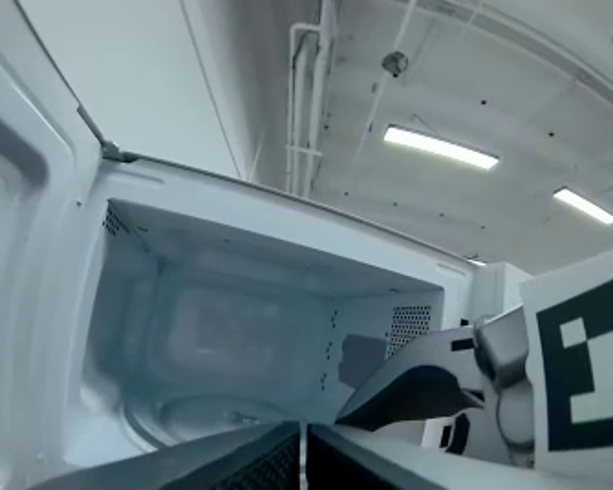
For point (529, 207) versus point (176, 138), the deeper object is point (529, 207).
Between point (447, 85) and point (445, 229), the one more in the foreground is point (447, 85).
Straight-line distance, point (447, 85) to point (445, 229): 3.3 m.
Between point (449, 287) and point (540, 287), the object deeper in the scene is point (449, 287).
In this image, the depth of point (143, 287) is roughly 0.3 m.
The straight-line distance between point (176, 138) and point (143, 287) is 1.2 m.
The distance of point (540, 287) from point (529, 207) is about 5.3 m.
